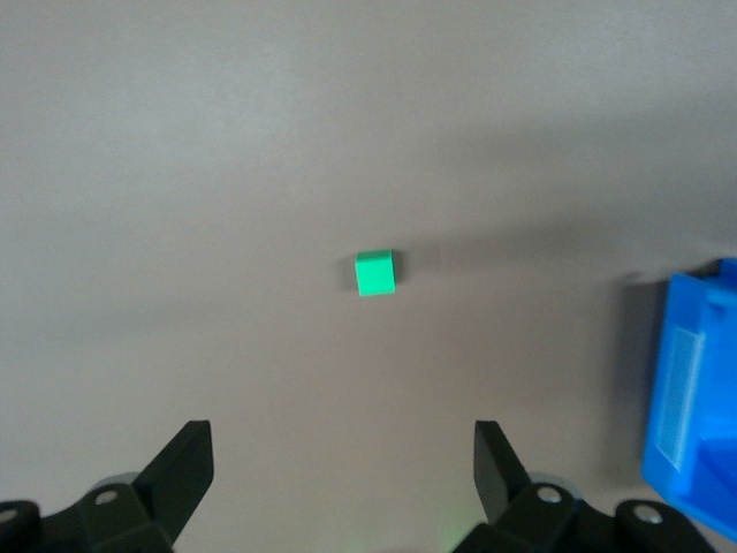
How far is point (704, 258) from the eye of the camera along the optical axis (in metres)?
0.418

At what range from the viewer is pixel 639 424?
0.480m

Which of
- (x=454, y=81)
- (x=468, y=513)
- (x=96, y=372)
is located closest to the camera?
(x=454, y=81)

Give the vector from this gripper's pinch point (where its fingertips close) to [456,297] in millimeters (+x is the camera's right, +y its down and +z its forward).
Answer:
(93, -46, 273)

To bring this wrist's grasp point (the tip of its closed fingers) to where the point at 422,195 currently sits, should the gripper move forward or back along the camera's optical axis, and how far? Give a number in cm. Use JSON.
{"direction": "forward", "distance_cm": 24.0}

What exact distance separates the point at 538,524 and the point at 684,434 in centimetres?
42.5

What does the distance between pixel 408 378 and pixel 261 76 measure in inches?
12.56

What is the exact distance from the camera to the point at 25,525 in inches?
3.76

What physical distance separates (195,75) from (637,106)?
0.378 metres

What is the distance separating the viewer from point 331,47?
1.210 feet

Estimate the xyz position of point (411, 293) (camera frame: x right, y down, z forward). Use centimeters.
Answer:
(3.9, 1.1, 43.7)

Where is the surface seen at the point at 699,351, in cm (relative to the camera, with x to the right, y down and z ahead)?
(28.9, 6.2, 39.0)

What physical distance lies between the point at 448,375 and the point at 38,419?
1.510 feet

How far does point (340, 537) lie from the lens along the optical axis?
546mm

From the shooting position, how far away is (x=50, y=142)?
40.1 cm

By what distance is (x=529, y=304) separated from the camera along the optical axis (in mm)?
437

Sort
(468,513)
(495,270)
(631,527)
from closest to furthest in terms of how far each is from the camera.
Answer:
(631,527) → (495,270) → (468,513)

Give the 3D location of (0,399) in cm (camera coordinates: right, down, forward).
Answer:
(-41.1, 13.0, 49.0)

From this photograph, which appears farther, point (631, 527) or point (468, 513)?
point (468, 513)

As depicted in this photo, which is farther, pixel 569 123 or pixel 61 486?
pixel 61 486

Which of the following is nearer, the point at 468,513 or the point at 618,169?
the point at 618,169

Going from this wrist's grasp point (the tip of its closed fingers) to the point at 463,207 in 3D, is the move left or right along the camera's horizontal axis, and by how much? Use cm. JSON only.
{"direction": "right", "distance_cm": 9.4}

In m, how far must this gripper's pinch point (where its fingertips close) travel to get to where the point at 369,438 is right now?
0.350

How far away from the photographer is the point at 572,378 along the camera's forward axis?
0.463 meters

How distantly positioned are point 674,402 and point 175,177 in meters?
0.516

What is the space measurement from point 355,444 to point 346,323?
5.85 inches

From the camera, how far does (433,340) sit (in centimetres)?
45.3
